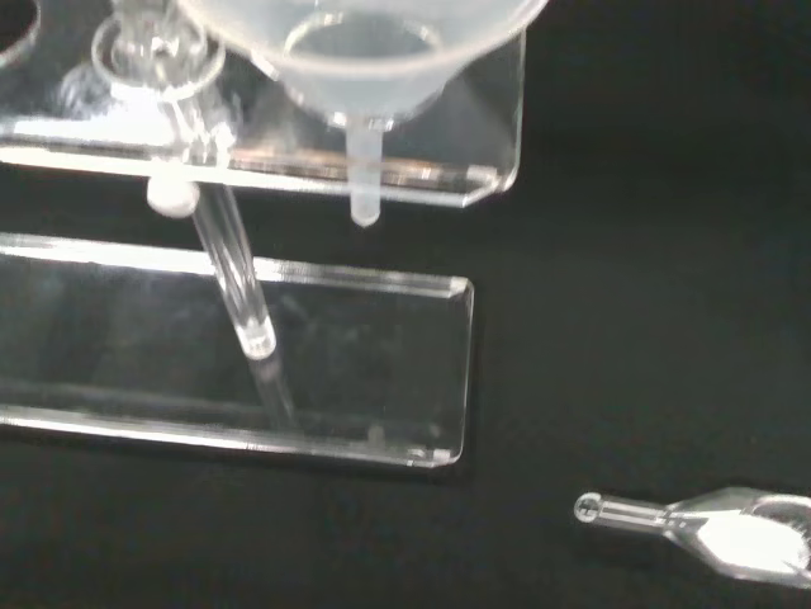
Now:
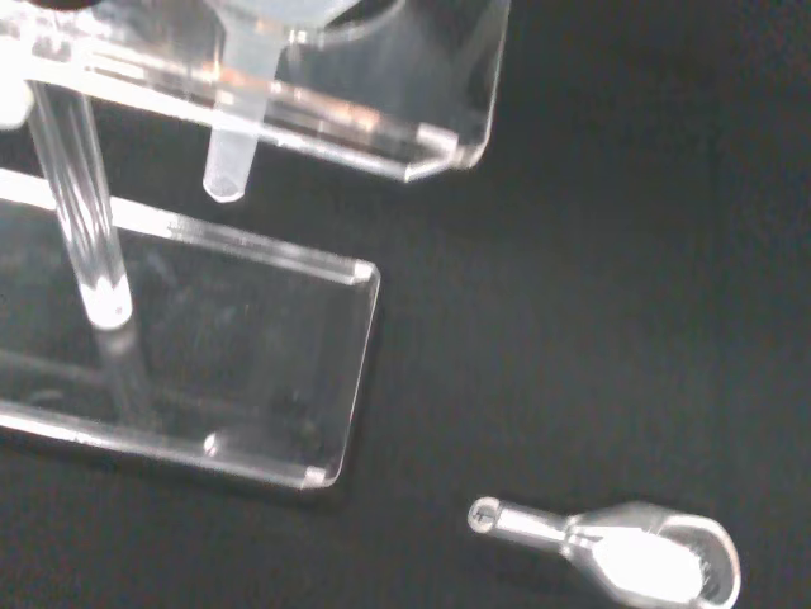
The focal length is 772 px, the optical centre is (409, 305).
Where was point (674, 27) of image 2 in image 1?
[736, 40]
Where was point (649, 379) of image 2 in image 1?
[738, 378]
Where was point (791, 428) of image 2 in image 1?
out of view
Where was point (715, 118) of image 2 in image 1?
[785, 121]
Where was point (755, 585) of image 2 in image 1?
out of view
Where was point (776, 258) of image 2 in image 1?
out of view
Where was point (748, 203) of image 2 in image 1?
out of view
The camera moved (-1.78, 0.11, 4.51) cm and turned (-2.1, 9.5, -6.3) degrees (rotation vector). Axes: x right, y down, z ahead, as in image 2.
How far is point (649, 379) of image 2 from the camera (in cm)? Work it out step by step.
Same point in image 1: (738, 378)
Lens distortion: small
With the camera's turn undone = (738, 378) rotated by (2.1, -9.5, 6.3) degrees = (587, 373)
Disparity in x = 587 - 649 = -62 px
Pixels from centre = 587 - 409 = 178 px
Depth = (focal length × move right - pixels from centre × move ahead) / disparity = (772 × (-1.78) - 178 × 4.51) / (-62) = (-1374.16 - 802.78) / (-62) = -2176.94 / (-62) = 35.1 cm
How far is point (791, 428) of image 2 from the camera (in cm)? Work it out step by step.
Same point in image 1: out of view, so can't triangulate
Estimated depth ≈ 35.1 cm
